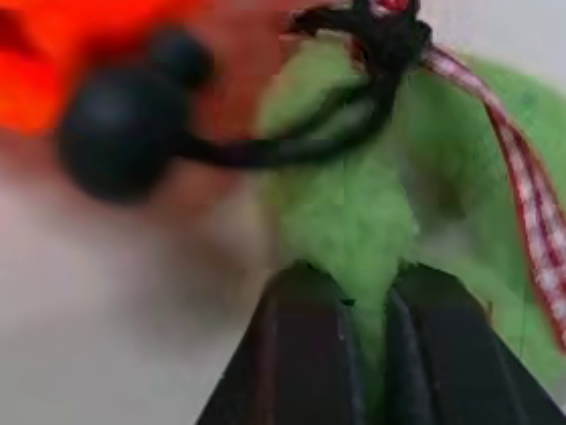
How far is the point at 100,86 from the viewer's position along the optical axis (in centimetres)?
9.8

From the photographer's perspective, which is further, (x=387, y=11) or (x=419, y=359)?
(x=387, y=11)

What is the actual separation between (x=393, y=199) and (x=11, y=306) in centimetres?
4.8

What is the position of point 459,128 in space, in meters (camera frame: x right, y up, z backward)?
(0.025, 0.012, -0.113)

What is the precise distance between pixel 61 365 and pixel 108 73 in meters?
0.036

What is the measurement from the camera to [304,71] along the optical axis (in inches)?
4.06

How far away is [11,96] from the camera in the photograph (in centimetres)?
10.2

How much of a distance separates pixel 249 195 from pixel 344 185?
24 millimetres

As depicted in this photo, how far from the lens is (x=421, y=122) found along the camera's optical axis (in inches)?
4.49

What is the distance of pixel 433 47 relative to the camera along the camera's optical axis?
0.362ft

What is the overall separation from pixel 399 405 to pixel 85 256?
0.047 meters

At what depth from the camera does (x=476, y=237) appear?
0.371 feet

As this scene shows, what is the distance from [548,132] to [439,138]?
0.017 metres

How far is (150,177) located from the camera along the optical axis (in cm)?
10.2

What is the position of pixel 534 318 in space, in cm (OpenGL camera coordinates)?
(3.5, -1.5, -11.0)

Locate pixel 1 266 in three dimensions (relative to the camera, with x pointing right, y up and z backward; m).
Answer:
(-0.035, -0.007, -0.098)

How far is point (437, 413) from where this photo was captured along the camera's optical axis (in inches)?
2.65

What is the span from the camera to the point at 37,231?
101mm
